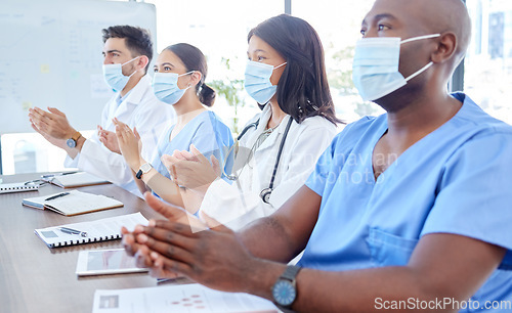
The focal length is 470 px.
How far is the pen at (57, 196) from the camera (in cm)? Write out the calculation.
Edges: (44, 200), (69, 192)
Physical span across the view: about 11.1 cm
Span in pixels = sqrt((69 - 44)^2 + (200 - 192)^2) = 26 px
Depth = focal length * physical span / span in pixels = 470 * 11.1 / 26 = 200.7 cm
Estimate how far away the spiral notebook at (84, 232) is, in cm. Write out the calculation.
Edges: (40, 239), (148, 221)
Physical span across the view: about 35.2 cm
Span in pixels = sqrt((148 - 40)^2 + (239 - 221)^2) = 109 px
Depth = focal length * physical span / span in pixels = 470 * 35.2 / 109 = 151.8 cm
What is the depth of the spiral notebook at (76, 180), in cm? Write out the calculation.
Edges: (41, 178), (110, 182)
Physical span across the view: about 37.7 cm
Span in pixels = sqrt((110 - 41)^2 + (182 - 178)^2) = 69 px
Depth = focal length * physical span / span in pixels = 470 * 37.7 / 69 = 256.8 cm
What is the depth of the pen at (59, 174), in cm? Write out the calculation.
Edges: (40, 177), (78, 171)
Physical span across the view: about 21.9 cm
Span in pixels = sqrt((78 - 40)^2 + (177 - 171)^2) = 38 px
Depth = focal length * physical span / span in pixels = 470 * 21.9 / 38 = 270.9 cm
